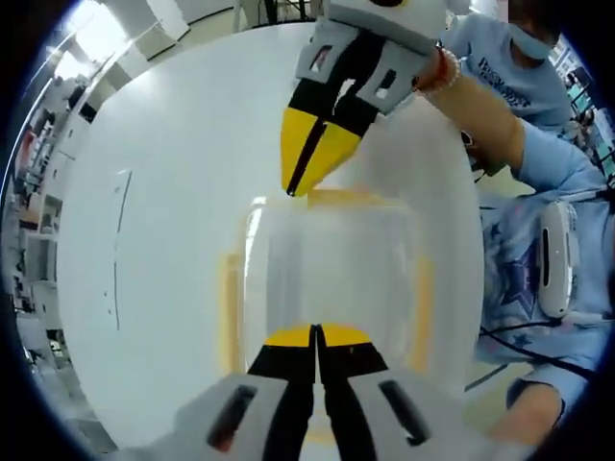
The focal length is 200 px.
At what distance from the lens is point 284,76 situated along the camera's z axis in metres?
0.265

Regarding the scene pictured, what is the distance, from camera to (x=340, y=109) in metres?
0.101

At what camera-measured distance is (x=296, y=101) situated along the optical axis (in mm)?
102

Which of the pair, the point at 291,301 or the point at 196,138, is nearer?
the point at 291,301

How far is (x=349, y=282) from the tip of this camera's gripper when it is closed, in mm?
86

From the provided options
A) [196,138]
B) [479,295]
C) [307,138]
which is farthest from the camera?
[196,138]

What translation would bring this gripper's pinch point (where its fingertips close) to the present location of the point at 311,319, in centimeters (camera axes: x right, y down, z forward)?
(0.1, 4.3, 7.1)

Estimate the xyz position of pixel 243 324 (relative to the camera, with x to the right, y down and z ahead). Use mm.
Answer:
(-77, 105, 198)

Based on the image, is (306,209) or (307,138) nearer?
(307,138)

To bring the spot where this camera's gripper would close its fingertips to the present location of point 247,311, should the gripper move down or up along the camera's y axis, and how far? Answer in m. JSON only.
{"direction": "down", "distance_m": 0.039}

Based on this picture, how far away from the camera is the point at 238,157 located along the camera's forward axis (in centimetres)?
23.7

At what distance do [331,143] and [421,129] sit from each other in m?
0.214

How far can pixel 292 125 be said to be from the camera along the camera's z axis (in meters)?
0.105

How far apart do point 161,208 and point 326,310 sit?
0.856 feet

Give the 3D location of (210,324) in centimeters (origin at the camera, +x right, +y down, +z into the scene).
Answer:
(-12.1, 11.2, 19.9)

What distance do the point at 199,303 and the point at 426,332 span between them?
26.8 cm

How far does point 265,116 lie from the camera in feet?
0.813

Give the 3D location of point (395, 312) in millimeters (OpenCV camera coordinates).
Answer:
(88, 89, 191)

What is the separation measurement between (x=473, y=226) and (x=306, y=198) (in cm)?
21.8

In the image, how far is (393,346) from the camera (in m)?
0.183

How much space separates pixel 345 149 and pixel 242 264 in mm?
165

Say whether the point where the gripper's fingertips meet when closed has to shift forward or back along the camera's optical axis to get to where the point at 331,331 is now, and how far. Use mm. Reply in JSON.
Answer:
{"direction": "back", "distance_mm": 29}

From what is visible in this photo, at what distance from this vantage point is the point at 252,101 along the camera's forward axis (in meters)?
0.257

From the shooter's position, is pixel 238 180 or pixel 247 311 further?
pixel 238 180

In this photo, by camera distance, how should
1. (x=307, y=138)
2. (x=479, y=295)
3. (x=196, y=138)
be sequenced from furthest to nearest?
(x=196, y=138) > (x=479, y=295) > (x=307, y=138)

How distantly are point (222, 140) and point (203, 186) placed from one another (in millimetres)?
72

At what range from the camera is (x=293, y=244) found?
0.212 meters
